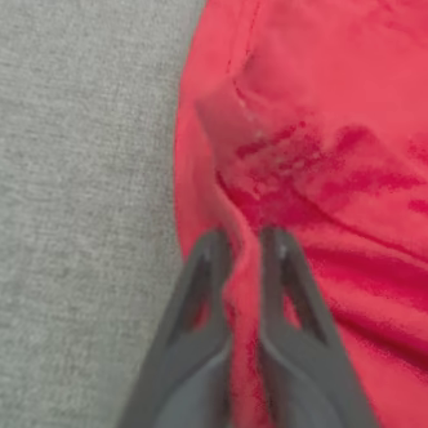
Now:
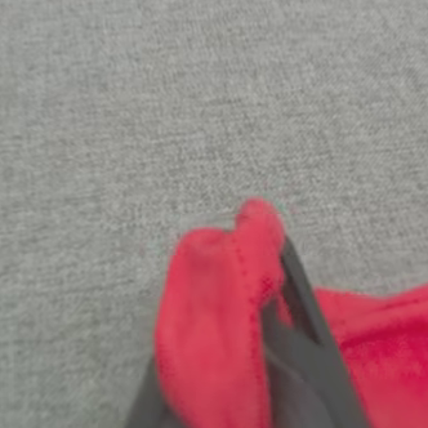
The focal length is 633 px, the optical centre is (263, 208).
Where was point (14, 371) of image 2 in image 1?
out of view
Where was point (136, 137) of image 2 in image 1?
out of view
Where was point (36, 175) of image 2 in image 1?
out of view
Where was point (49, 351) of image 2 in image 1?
out of view
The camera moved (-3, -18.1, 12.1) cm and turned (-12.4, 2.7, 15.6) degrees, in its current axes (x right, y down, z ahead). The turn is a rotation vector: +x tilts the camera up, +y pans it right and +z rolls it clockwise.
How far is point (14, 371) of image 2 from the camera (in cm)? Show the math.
Match in image 1: out of view, so can't triangulate
Estimated depth ≈ 11.1 cm
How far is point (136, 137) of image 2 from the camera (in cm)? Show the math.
Match in image 1: out of view, so can't triangulate
Estimated depth ≈ 14.3 cm
